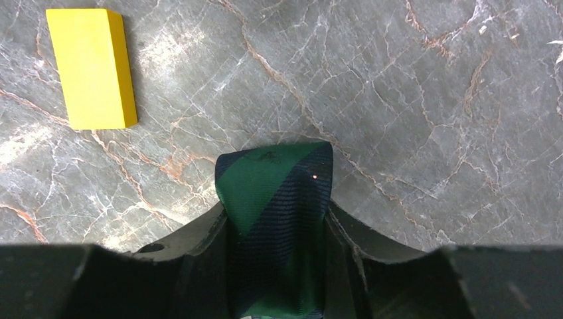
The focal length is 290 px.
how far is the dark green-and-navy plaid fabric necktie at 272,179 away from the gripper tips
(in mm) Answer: 40 millimeters
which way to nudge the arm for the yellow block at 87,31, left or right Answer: left
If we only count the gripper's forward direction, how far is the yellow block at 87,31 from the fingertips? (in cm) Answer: 3.5 centimeters
